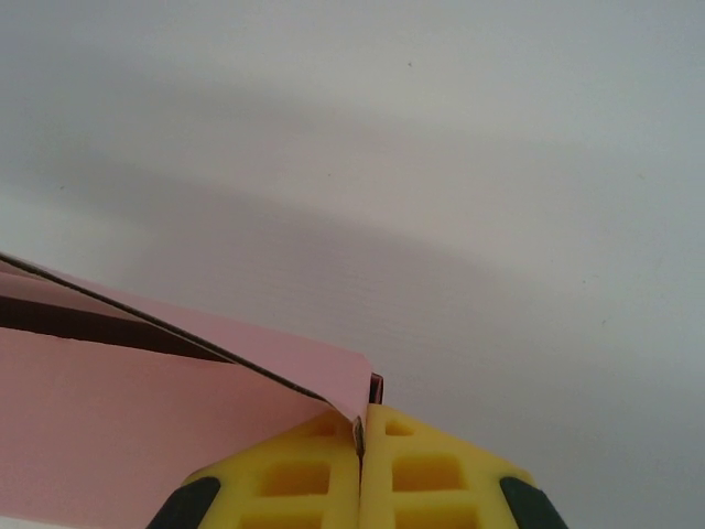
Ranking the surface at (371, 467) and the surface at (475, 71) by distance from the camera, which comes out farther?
I think the surface at (475, 71).
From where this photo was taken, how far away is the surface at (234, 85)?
Roughly 28.4 cm.
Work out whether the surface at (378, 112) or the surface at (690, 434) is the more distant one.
The surface at (378, 112) is the more distant one.
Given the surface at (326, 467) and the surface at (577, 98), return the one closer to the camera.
It looks like the surface at (326, 467) is nearer.
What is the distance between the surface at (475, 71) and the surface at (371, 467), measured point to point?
It's about 29.1 cm.
